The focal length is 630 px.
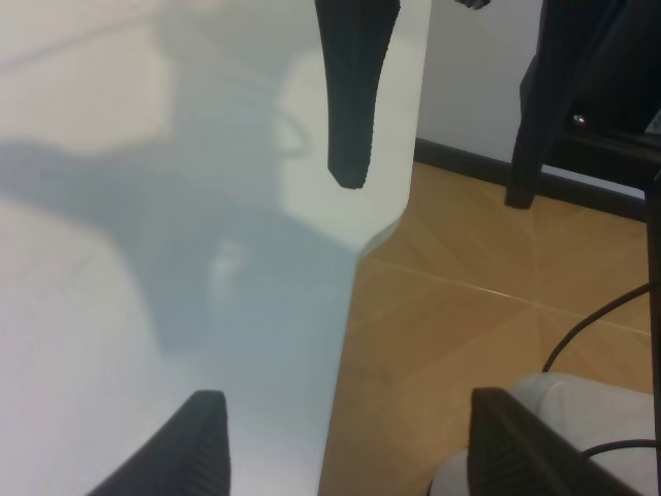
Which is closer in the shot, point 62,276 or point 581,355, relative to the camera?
point 62,276

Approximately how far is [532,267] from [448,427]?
47.3cm

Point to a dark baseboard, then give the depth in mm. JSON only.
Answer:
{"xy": [465, 162], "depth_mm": 1617}

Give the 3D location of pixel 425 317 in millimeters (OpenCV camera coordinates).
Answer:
(205, 157, 1350)

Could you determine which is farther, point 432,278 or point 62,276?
point 432,278

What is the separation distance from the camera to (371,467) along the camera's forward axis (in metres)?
1.147

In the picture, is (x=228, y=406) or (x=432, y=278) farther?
(x=432, y=278)

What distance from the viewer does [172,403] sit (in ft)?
0.867

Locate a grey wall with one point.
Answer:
(471,73)

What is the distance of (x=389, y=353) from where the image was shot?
4.214 feet

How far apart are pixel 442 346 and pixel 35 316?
1119 mm

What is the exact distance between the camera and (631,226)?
162.5cm

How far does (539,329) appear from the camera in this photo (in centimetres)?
139.2

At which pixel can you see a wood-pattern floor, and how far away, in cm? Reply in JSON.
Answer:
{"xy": [496, 279], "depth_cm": 144.8}

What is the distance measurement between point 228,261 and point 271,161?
2.78 inches

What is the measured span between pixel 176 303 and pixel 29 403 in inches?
2.81

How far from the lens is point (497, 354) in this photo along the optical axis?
4.374ft

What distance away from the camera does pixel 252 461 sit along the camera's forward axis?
25.6 cm

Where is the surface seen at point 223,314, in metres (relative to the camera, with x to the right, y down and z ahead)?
(-0.049, 0.033, 0.291)

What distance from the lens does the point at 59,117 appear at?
1.114 ft
